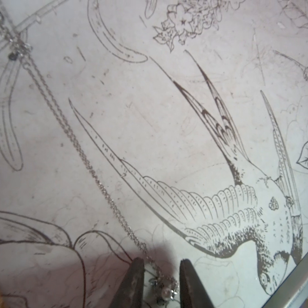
* **pre-approach gripper alignment for the pendant at (x=166, y=290):** 2 mm to the right; 15 mm down
* **camera range to the pendant at (x=166, y=290):** 101 mm
